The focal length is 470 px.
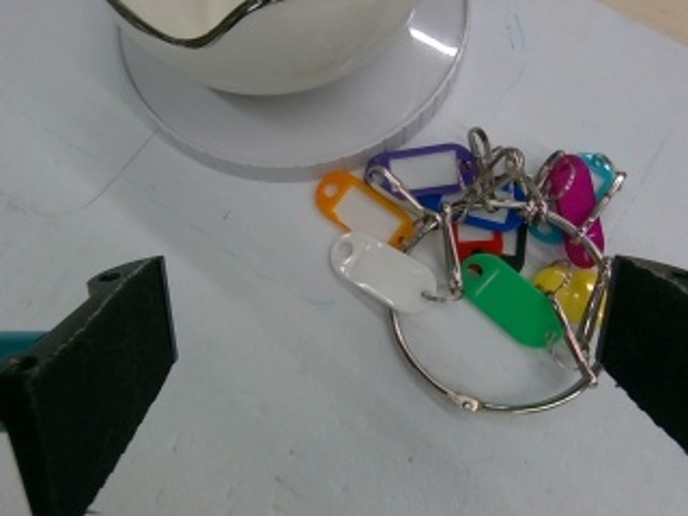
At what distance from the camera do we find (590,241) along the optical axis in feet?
0.606

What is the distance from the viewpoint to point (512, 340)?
19.4 cm

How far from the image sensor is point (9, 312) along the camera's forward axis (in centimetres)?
20.1

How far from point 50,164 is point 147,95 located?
0.190 ft

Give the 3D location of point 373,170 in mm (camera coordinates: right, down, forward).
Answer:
(12, -38, 203)

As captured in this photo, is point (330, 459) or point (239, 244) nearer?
point (330, 459)

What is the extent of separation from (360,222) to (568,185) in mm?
86

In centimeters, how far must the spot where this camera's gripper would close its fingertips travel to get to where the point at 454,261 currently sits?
9.0

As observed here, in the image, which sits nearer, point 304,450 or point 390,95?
point 304,450

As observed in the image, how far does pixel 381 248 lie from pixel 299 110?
7.0 centimetres

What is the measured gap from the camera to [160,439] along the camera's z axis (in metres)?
0.188

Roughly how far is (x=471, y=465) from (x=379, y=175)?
125 millimetres

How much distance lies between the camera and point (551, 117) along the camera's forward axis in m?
0.217

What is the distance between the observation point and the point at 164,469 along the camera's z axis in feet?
0.607

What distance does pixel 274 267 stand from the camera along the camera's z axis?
203 millimetres

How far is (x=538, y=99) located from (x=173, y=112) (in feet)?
0.552

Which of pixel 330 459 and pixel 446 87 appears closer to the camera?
pixel 330 459

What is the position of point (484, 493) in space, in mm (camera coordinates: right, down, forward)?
(54, 91, 181)

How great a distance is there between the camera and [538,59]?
22.4 cm

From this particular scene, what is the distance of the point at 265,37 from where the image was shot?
5.54 inches

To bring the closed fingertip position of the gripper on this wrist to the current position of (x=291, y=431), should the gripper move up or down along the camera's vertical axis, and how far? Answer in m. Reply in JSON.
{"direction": "down", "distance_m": 0.063}

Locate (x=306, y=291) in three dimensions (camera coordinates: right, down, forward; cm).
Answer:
(-1.6, 1.4, 20.1)

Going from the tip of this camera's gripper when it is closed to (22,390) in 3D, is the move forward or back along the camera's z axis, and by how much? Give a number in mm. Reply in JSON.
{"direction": "back", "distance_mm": 55}

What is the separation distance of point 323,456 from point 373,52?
156mm

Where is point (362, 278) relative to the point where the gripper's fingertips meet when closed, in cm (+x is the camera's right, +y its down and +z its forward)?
(0.1, 0.2, 8.5)
